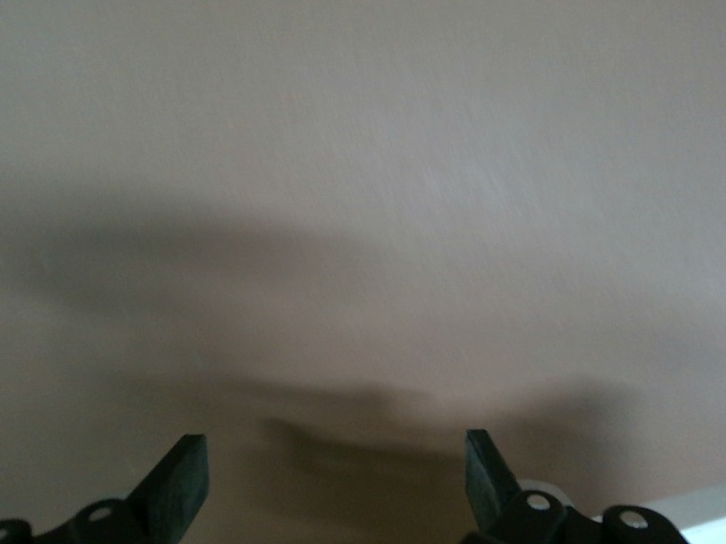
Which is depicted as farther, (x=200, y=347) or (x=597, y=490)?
(x=597, y=490)

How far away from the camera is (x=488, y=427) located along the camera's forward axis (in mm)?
193

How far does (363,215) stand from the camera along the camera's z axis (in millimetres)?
171

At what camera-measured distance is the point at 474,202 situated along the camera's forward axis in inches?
6.95

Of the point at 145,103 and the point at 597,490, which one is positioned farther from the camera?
the point at 597,490

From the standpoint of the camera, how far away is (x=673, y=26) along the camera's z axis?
0.574ft

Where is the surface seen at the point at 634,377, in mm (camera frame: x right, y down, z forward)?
(123, 46, 199)

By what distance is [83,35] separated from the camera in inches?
5.84

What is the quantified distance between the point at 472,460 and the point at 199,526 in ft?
0.401

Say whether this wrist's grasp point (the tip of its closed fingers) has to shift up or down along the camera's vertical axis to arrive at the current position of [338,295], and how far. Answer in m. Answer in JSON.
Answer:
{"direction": "up", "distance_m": 0.055}

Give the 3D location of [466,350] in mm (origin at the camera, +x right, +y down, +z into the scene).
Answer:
(43, 31, 187)

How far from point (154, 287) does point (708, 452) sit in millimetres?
262

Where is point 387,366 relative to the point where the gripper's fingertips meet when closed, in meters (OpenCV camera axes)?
(0.019, -0.025, 0.019)

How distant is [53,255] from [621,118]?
22.6 cm

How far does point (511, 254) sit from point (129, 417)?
0.548 feet

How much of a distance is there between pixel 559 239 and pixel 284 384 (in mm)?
129

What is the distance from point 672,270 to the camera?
0.193 m

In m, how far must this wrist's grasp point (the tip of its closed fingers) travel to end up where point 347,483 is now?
0.037

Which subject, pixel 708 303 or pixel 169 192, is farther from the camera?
pixel 708 303

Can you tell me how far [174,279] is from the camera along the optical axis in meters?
0.166

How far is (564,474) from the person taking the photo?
202 mm

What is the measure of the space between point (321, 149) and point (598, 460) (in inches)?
7.40

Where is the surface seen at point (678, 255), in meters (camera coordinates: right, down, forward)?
(0.138, -0.009, 0.192)

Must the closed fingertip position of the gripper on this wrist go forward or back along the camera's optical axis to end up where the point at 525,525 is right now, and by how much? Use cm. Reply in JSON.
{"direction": "back", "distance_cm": 6.8}

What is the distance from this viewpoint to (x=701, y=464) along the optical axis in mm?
211
